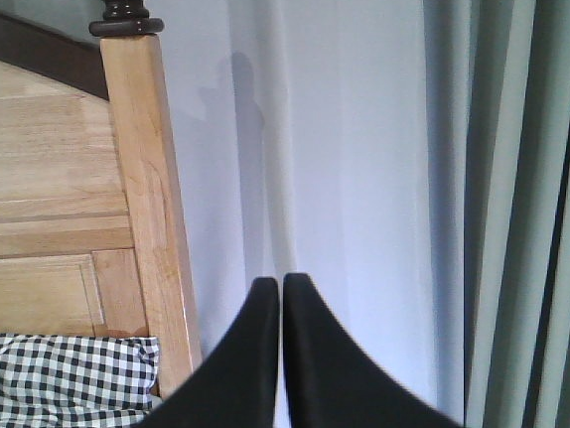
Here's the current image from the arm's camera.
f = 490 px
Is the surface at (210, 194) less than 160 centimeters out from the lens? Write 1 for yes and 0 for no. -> 1
